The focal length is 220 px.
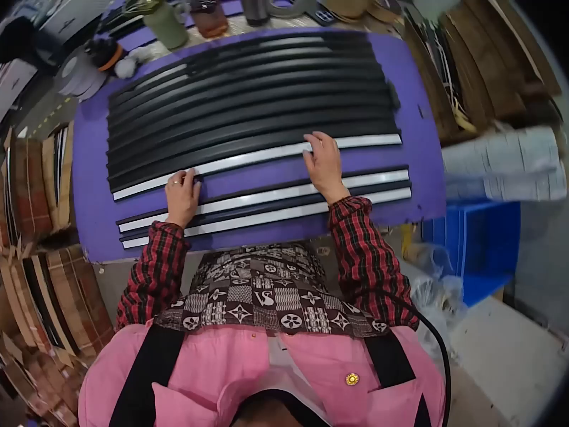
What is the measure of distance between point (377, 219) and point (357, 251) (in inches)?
8.76

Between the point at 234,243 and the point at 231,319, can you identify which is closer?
the point at 231,319

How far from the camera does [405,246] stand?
1.271 metres

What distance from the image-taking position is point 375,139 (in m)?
0.481

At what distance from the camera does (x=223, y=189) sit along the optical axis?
0.504 metres

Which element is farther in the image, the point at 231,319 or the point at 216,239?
the point at 216,239

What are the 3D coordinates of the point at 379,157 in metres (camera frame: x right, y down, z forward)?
(0.234, -0.138, 0.490)

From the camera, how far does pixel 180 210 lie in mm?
421

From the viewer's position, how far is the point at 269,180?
49.9 cm

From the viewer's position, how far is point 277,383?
151mm

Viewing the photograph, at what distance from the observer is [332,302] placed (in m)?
0.227

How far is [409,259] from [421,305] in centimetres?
45.7

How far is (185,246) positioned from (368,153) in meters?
0.462

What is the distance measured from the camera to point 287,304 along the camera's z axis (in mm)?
216

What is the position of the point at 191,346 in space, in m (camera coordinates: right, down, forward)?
(-0.084, 0.123, 0.162)

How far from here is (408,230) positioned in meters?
1.258

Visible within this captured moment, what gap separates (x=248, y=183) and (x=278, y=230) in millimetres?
132

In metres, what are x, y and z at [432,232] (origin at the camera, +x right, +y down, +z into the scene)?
(0.923, 0.100, 1.135)

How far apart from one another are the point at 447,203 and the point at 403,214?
74.1cm

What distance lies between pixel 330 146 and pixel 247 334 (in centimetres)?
34.2
